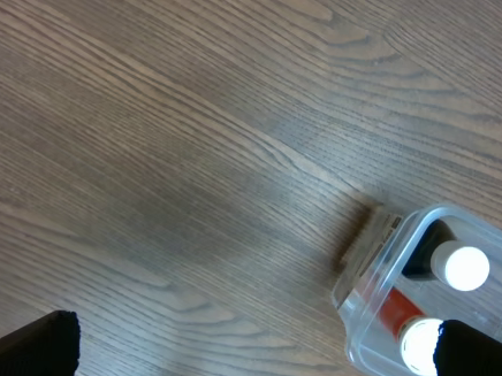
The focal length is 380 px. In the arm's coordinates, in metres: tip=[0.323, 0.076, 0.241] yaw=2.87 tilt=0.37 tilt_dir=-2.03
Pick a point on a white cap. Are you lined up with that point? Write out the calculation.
White cap: at (459, 263)
Where the gripper would land: (235, 212)
Error right in the picture ≈ 0.142 m
Error up in the picture ≈ -0.019 m
Picture right, in the arm's axes = (cos(yaw), sin(yaw)) = (cos(2.87), sin(2.87)) = (-0.963, 0.268)
Picture up, in the arm's axes = (-sin(yaw), cos(yaw)) = (-0.268, -0.963)
Move = error right × picture right + error up × picture up = 0.142 × (-0.963, 0.268) + (-0.019) × (-0.268, -0.963) = (-0.132, 0.056) m
New position = tip + move = (0.323, 0.076) + (-0.132, 0.056) = (0.191, 0.132) m
Distance to move = √((-0.132)² + 0.056²) = 0.143 m
Lined up (within 0.02 m)? 0.143 ≥ 0.02, so no
